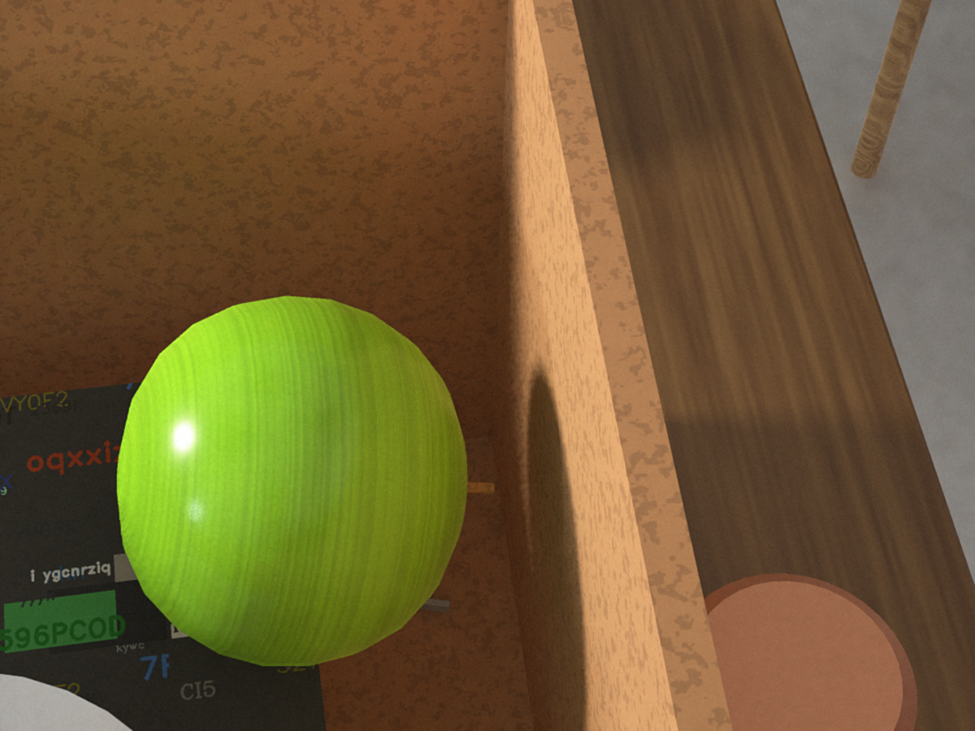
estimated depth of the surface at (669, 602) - 10 inches.
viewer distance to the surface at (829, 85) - 68 inches.
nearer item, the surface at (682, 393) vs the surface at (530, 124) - The surface at (530, 124).
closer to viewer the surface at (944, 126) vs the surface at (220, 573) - The surface at (220, 573).
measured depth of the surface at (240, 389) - 13 inches.
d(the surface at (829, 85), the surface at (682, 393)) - 50 inches.
